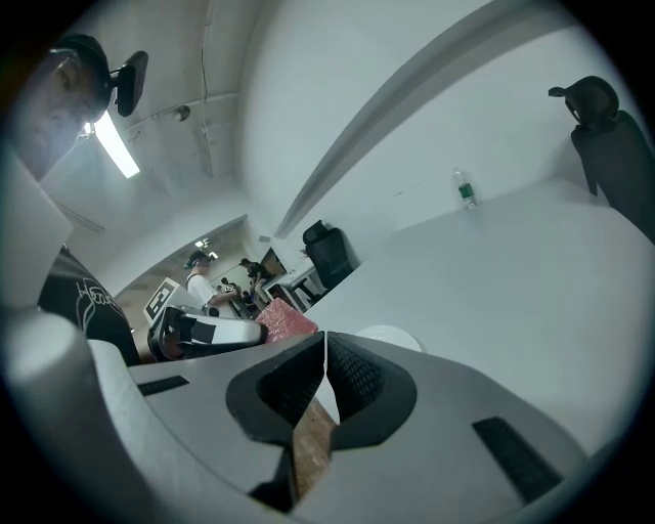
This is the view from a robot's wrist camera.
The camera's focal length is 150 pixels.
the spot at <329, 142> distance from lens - 0.87 meters
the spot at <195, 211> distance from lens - 2.11 meters
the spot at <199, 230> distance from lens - 2.11 meters
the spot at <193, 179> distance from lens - 2.10 meters
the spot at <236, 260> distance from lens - 4.41 meters
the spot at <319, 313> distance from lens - 0.57 meters
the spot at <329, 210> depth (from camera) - 1.45 meters
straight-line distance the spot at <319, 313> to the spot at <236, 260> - 4.76 meters
